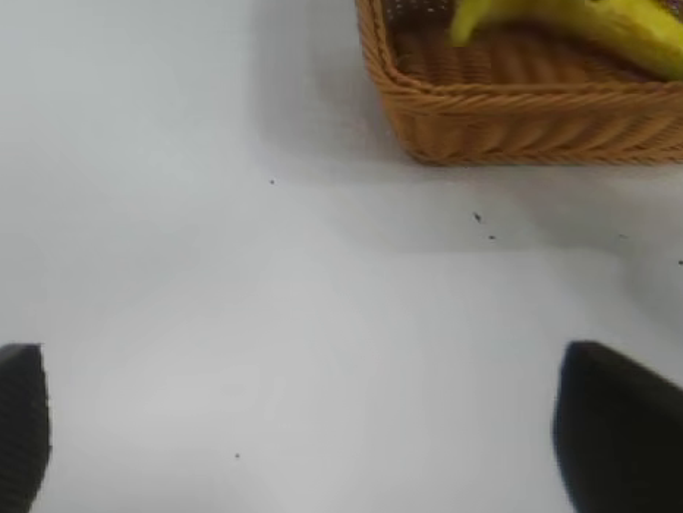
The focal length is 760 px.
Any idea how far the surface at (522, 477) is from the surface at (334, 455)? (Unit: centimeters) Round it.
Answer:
9 centimeters
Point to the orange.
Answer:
Not found
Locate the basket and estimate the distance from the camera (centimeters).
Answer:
(540, 126), 44 centimeters
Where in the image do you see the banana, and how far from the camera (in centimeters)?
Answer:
(566, 2), 51 centimeters
